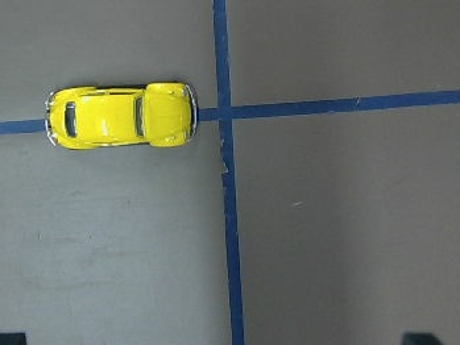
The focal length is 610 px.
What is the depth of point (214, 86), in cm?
46.9
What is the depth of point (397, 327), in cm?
48.0
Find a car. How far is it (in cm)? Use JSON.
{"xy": [153, 113], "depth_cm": 44.1}
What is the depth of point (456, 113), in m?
0.464
